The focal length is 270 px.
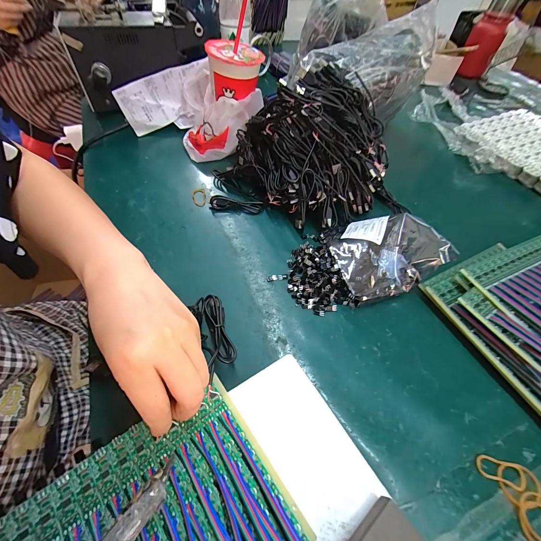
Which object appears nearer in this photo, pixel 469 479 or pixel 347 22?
pixel 469 479

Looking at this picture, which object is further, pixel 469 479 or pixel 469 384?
pixel 469 384

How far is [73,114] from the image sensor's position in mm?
860

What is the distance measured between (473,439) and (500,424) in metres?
0.033

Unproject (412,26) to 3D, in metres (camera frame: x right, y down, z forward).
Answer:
(0.249, -0.425, 0.466)

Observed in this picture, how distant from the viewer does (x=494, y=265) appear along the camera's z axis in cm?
31.6

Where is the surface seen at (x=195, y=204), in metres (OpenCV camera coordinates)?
(-0.114, -0.101, 0.407)

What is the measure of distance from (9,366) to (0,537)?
10.1 centimetres

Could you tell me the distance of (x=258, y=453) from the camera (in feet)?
0.647

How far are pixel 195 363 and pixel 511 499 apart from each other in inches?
10.87

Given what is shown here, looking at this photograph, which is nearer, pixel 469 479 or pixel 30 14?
pixel 469 479

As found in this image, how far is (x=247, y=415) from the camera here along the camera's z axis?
0.213 meters

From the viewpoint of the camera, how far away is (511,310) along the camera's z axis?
282 mm

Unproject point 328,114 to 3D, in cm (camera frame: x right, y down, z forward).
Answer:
(8.2, -21.9, 37.4)

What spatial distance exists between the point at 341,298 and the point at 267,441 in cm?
17.6

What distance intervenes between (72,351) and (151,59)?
505 mm

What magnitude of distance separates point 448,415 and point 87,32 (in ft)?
2.416

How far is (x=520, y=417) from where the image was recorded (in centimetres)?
25.3

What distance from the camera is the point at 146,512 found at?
0.146 metres

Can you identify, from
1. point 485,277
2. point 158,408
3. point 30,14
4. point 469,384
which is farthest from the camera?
point 30,14

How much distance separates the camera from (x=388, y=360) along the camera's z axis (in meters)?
0.281

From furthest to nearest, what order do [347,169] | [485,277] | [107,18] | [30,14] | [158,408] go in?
1. [30,14]
2. [107,18]
3. [347,169]
4. [485,277]
5. [158,408]

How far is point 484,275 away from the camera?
0.307 meters
